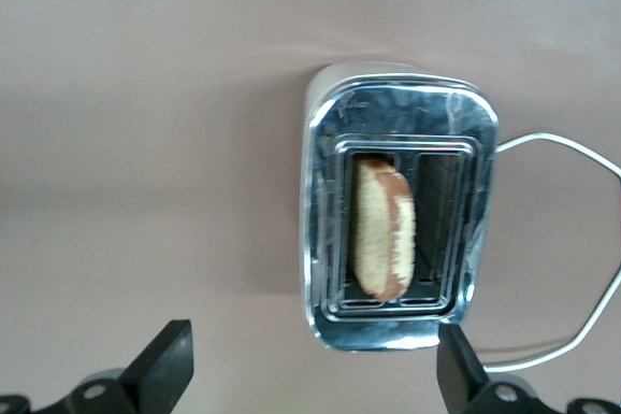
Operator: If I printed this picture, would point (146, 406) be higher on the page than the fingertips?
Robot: No
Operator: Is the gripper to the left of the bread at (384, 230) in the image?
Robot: Yes
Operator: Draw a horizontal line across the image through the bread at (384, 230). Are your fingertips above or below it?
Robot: Below
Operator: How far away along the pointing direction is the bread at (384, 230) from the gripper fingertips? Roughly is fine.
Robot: Approximately 14 cm
